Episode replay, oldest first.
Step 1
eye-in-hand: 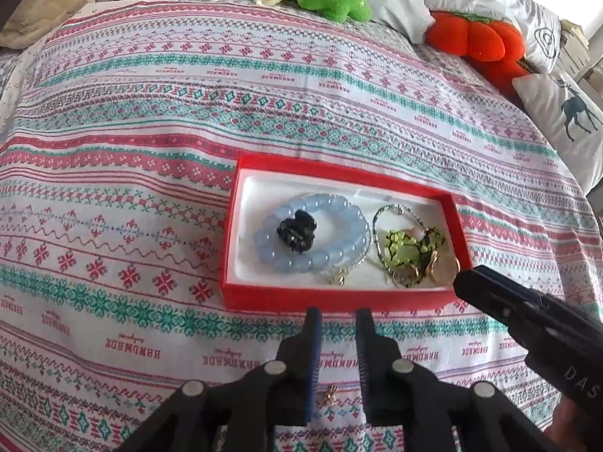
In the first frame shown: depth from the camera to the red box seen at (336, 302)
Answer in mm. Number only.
167
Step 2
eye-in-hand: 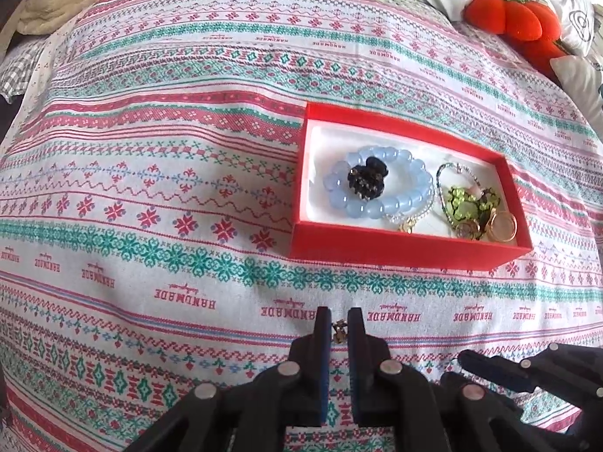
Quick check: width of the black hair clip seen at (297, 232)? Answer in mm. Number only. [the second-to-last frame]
23
